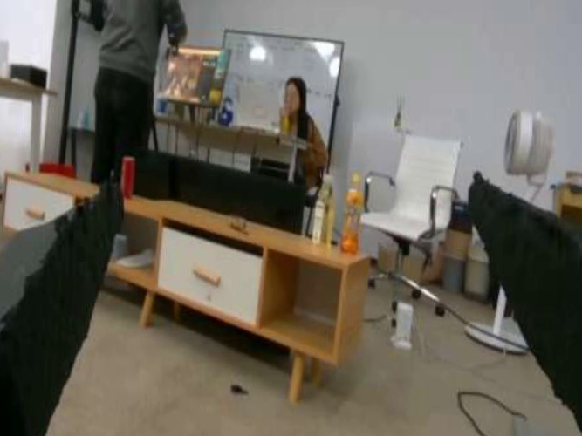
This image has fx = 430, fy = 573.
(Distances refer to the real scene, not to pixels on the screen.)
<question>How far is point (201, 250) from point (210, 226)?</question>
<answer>My estimate is 0.3 feet.</answer>
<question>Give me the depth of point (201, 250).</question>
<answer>Roughly 5.2 feet from the viewpoint.</answer>
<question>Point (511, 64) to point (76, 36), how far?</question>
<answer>About 13.2 feet, straight-line.</answer>
